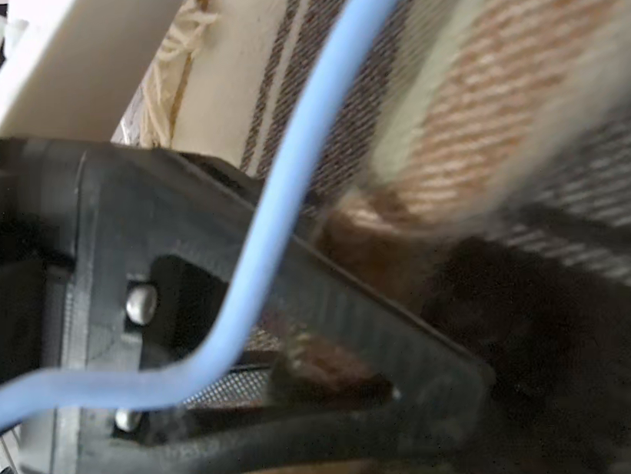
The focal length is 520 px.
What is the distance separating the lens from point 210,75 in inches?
9.38

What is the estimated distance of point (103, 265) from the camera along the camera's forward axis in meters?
0.094

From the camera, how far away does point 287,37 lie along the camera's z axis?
0.694 ft

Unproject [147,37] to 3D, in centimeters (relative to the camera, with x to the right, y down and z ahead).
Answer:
(-3.8, -4.3, 11.8)

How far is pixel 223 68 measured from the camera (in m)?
0.234

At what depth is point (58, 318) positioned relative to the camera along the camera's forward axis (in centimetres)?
9.6

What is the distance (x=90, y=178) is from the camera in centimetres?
9.1

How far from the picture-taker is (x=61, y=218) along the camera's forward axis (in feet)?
0.303

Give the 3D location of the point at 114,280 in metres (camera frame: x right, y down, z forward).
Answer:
(-0.039, 0.008, 0.094)

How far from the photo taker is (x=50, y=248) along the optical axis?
95 millimetres

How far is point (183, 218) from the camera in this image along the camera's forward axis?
93mm
